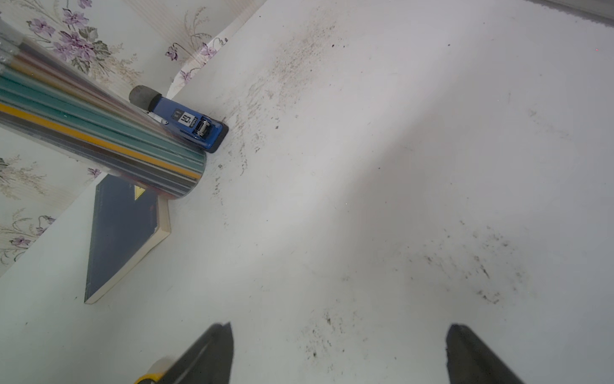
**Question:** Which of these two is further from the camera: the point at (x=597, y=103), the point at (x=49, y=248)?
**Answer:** The point at (x=49, y=248), by depth.

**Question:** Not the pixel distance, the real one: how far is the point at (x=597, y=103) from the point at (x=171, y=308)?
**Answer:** My estimate is 36.5 cm.

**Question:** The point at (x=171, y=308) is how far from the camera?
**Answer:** It's 28.6 cm away.

